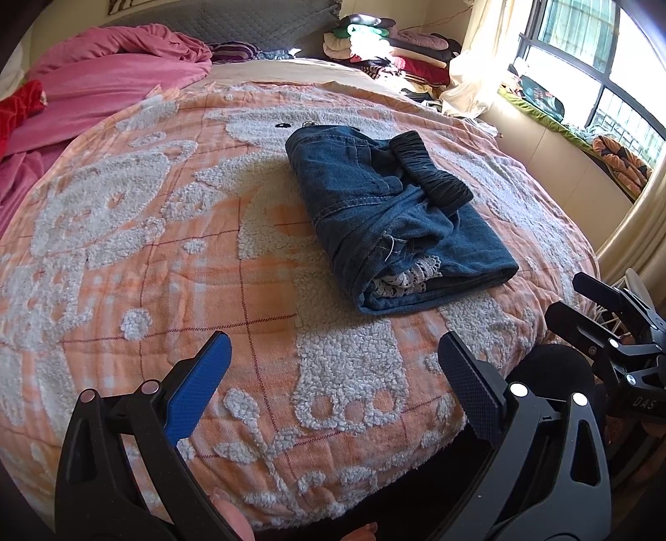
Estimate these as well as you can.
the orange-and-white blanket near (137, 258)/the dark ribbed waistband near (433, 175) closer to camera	orange-and-white blanket
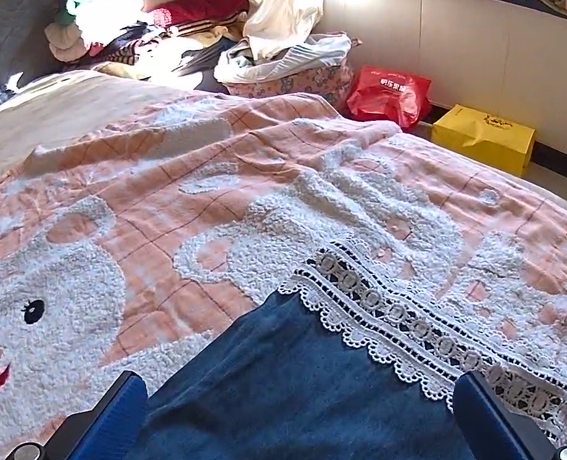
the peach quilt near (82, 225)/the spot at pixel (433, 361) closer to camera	spot at pixel (433, 361)
